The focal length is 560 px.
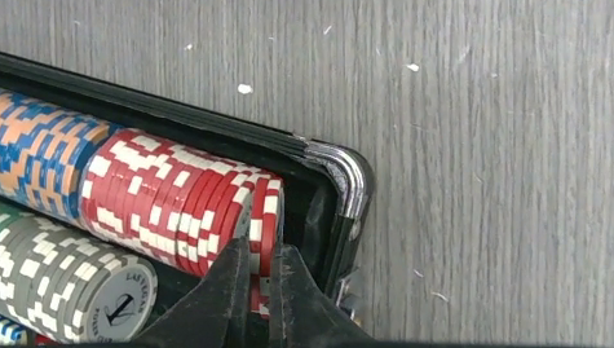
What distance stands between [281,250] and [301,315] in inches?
1.61

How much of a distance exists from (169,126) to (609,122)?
0.138 m

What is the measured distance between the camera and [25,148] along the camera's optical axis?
18.5 centimetres

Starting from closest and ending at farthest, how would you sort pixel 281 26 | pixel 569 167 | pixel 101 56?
1. pixel 569 167
2. pixel 281 26
3. pixel 101 56

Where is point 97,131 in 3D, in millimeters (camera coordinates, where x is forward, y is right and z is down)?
(186, -72, -15)

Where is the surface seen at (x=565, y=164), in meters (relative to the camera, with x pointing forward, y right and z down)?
(0.180, 0.080, -0.003)

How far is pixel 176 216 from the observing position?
0.550 ft

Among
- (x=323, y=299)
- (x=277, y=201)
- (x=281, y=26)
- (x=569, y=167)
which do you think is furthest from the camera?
(x=281, y=26)

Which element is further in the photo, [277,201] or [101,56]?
[101,56]

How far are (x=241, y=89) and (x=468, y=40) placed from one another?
82 mm

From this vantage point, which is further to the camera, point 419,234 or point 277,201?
point 419,234

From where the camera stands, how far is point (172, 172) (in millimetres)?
172

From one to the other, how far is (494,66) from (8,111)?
168 millimetres

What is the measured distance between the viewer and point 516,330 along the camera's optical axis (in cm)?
18.6

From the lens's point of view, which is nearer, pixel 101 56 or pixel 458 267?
pixel 458 267

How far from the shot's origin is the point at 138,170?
17.4cm

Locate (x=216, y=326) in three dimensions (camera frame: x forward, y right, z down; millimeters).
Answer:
(84, -14, 23)

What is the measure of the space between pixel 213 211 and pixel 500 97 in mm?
99

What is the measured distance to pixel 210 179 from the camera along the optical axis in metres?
0.170

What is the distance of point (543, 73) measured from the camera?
18.1 centimetres

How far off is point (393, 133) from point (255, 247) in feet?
0.259

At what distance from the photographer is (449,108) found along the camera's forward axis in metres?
0.189

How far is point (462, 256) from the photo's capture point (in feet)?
0.624
